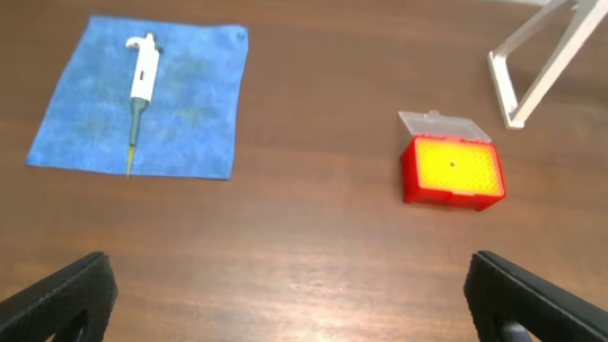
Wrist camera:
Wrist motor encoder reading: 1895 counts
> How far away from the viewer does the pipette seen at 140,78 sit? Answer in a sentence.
Looking through the camera, the pipette seen at 140,78 is about 591 millimeters away.
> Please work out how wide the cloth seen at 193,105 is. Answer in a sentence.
The breadth of the cloth seen at 193,105 is about 300 millimeters.
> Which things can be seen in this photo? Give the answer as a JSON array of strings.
["pipette", "blue cloth", "red and yellow box with a clear lid", "white frame", "wooden table", "black gripper fingers"]
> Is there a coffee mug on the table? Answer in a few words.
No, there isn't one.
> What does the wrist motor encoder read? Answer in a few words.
1895 counts
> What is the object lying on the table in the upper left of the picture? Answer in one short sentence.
It is a pipette lying on a blue cloth.
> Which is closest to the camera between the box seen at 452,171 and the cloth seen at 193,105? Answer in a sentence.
Checking the box seen at 452,171 against the cloth seen at 193,105, the one with less depth is the box.
